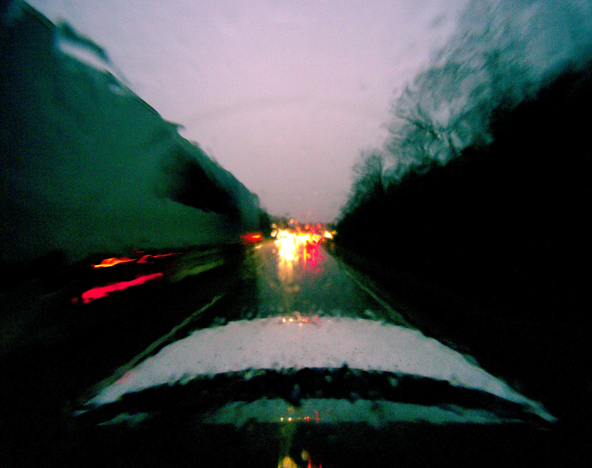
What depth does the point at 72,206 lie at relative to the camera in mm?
2887

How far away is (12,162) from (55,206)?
56cm

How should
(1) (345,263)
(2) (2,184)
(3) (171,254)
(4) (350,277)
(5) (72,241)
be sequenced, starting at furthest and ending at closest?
(1) (345,263) > (4) (350,277) > (3) (171,254) > (5) (72,241) > (2) (2,184)

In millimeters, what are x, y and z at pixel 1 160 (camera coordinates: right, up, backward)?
(-3018, 719, -2239)

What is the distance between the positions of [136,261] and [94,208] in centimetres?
112

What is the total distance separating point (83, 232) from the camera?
3015 mm

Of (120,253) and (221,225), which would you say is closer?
(120,253)

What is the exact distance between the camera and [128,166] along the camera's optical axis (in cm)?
377

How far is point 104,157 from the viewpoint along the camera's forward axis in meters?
3.34

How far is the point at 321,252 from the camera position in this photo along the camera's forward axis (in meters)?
73.0

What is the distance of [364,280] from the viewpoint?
292 inches

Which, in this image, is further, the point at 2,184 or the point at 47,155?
the point at 47,155

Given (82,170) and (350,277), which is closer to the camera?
(82,170)

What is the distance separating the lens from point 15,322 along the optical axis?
2.33 metres

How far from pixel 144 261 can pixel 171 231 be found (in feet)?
3.55

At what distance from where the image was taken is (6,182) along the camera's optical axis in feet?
7.44

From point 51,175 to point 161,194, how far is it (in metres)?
2.06

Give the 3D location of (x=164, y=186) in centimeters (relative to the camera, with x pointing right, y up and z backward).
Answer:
(-291, 98, -477)

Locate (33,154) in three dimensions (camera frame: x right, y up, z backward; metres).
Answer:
(-2.96, 0.86, -2.47)

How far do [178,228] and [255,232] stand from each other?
8433 millimetres

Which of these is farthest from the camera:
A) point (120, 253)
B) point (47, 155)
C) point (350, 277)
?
point (350, 277)

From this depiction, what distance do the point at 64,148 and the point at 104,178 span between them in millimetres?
604

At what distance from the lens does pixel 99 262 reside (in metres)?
3.24
